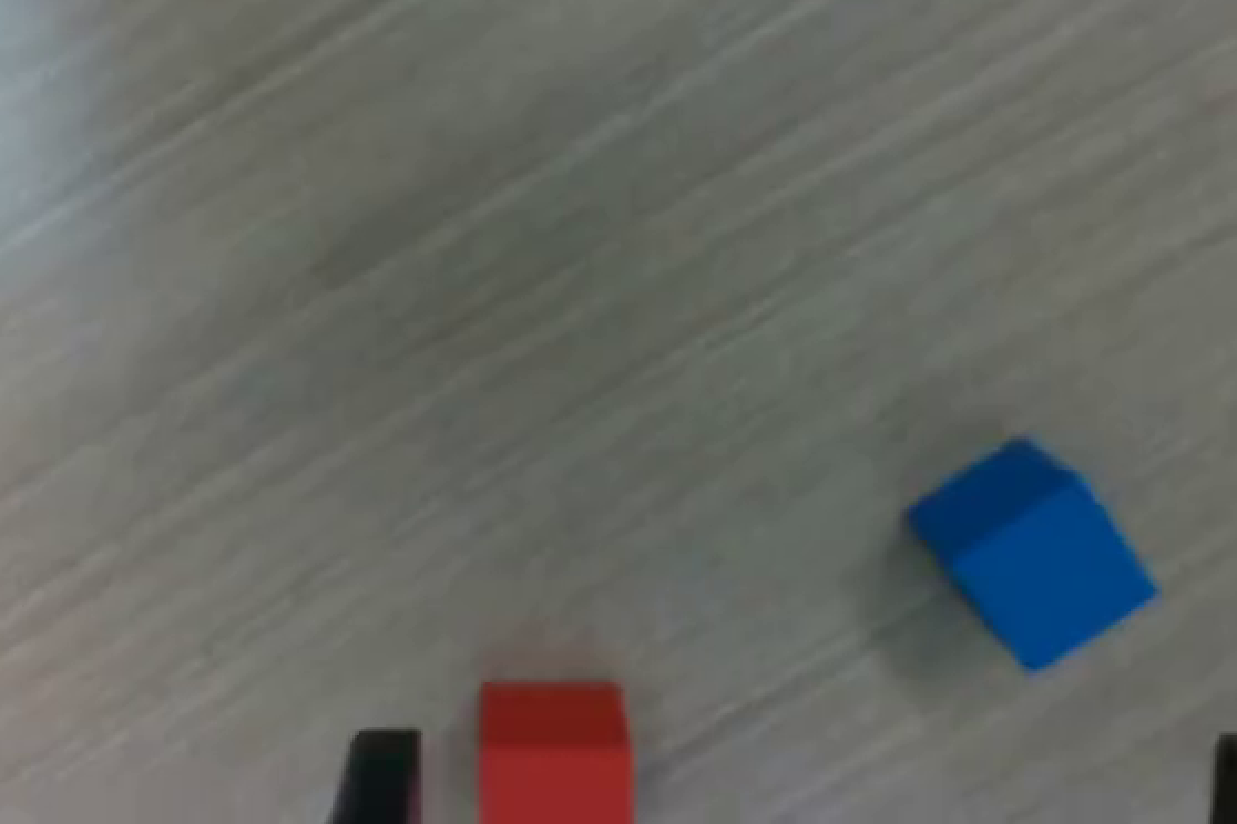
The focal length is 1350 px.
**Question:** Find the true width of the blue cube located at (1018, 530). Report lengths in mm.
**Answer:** 26 mm

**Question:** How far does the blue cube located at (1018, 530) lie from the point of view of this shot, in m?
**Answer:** 0.221 m

